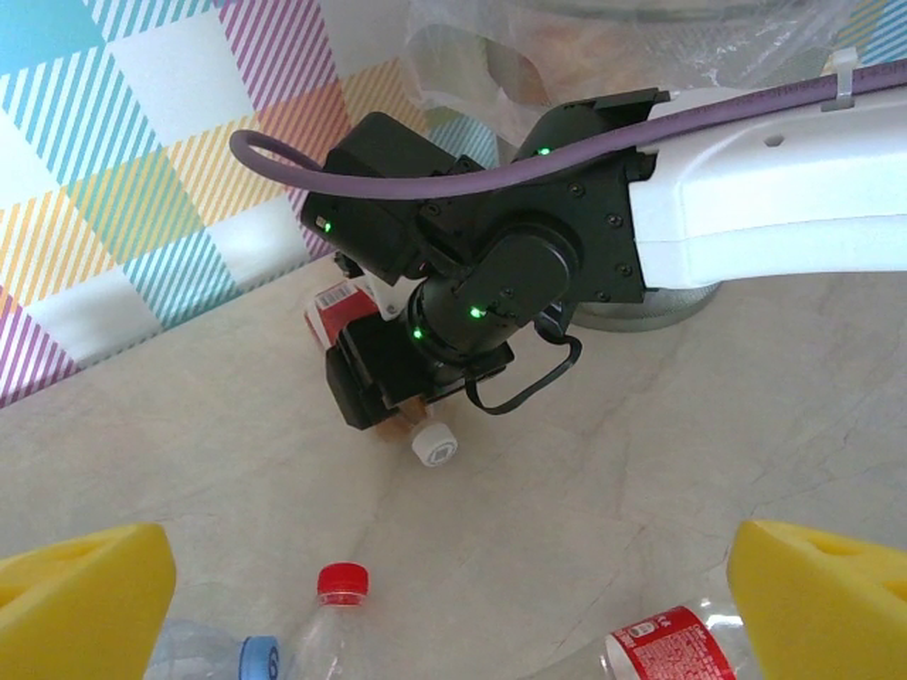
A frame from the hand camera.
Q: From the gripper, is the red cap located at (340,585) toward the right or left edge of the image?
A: left
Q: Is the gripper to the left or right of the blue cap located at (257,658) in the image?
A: right
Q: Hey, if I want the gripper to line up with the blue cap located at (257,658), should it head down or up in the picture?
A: down
